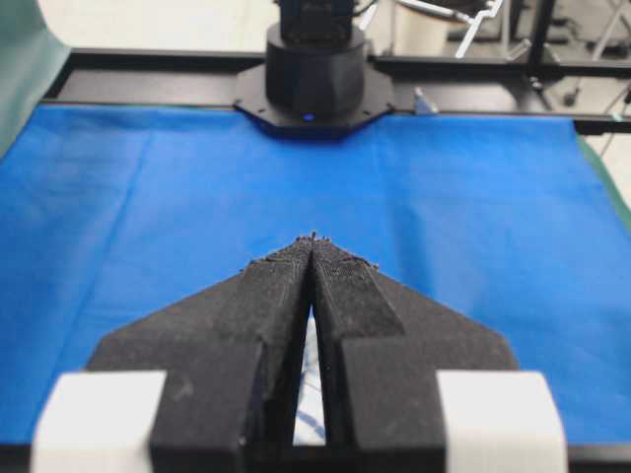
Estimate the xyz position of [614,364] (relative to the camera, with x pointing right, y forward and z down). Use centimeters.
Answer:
(4.4, 8.8, 1.9)

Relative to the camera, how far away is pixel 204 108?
80.3 cm

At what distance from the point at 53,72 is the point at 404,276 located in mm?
548

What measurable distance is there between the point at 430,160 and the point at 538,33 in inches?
13.81

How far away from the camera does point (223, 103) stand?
0.825m

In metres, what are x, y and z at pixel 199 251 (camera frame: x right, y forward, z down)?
(-0.096, 0.576, 0.018)

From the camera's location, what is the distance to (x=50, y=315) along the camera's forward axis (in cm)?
10.6

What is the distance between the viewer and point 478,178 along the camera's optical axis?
69.2 centimetres

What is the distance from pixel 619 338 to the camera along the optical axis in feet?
0.300

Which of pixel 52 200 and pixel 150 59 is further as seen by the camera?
pixel 150 59

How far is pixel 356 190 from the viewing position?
26.27 inches

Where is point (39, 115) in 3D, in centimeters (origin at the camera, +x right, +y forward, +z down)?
(-33.2, 78.6, -14.6)

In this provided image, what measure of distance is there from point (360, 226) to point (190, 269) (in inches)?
6.71

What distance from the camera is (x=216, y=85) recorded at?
34.67 inches

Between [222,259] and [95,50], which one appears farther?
[95,50]

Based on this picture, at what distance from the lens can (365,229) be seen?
60.9cm

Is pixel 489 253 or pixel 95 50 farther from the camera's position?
pixel 95 50

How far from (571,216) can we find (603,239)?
0.144 ft

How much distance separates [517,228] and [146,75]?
0.567 meters

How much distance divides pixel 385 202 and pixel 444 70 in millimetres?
357

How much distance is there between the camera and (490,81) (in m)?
0.906
